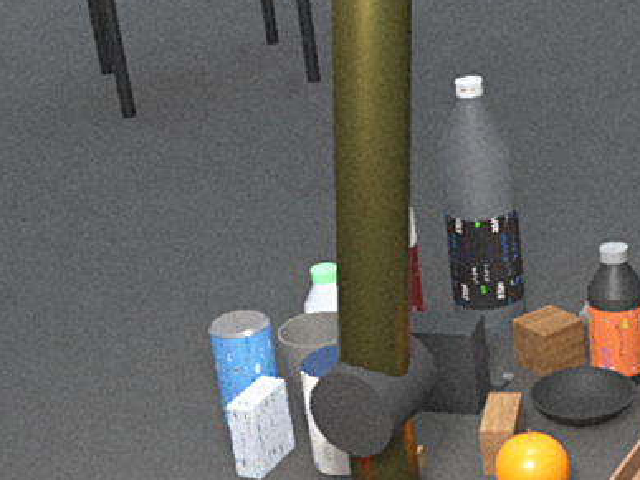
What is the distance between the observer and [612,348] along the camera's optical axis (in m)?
1.512

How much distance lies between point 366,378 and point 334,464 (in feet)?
0.763

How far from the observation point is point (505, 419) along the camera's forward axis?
140.0 centimetres

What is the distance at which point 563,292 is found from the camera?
1.778 meters

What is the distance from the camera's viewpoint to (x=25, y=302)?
6.514ft

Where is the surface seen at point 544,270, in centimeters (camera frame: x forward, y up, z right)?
(184.8, -4.1, 29.8)

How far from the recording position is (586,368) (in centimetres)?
152.4

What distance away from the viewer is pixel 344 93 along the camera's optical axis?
113.3cm

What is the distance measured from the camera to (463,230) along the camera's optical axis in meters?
1.637

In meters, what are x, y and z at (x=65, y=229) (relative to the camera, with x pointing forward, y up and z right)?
(2.242, 0.017, -0.402)

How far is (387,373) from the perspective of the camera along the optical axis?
48.68 inches
